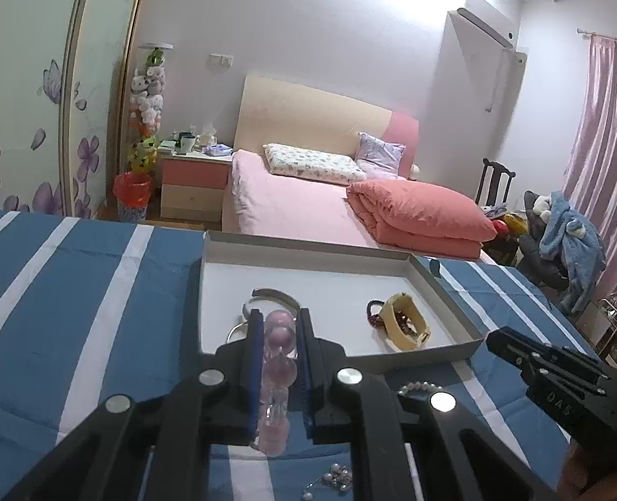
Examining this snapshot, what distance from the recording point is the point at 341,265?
0.455m

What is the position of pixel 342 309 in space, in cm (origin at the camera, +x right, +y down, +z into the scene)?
(4.2, 7.3, 37.4)

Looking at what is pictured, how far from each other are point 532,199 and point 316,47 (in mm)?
1990

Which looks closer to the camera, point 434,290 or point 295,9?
point 434,290

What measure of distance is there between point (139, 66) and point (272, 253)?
6.546ft

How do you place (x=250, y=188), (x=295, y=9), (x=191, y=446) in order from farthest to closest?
(x=295, y=9), (x=250, y=188), (x=191, y=446)

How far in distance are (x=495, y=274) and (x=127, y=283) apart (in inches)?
28.24

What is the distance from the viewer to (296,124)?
6.963 ft

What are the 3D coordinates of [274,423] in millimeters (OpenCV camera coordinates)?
(-12, 67, 105)

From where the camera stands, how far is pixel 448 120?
8.156 feet

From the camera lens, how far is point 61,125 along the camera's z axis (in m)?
0.997

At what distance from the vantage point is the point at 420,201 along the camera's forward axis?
135.1 centimetres

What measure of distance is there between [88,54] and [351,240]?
64.48 inches

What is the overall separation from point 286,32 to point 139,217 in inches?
66.12

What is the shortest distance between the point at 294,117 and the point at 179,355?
213.5cm

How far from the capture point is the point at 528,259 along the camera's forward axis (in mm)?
1784

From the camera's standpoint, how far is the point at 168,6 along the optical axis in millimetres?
1464

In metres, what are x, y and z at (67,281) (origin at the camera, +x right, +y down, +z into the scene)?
(-0.274, 0.038, 0.270)

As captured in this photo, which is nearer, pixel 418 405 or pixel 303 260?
pixel 418 405

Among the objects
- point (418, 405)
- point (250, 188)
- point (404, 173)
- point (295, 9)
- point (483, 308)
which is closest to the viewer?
point (418, 405)

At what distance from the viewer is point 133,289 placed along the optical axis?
0.990ft

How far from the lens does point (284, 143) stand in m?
2.164

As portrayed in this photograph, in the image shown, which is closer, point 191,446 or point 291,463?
point 191,446
